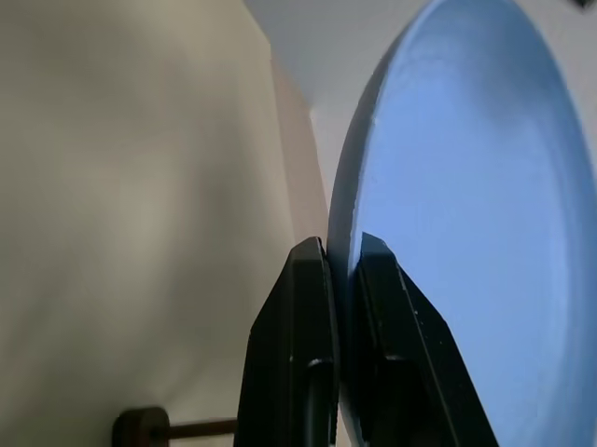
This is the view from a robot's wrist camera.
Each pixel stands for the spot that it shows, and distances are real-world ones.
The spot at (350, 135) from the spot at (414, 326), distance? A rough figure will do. about 5 cm
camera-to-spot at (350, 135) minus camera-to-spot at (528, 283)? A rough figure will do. about -9 cm
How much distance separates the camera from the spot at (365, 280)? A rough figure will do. about 7 cm
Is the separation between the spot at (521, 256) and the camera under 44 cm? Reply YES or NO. YES
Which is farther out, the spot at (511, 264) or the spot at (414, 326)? the spot at (511, 264)
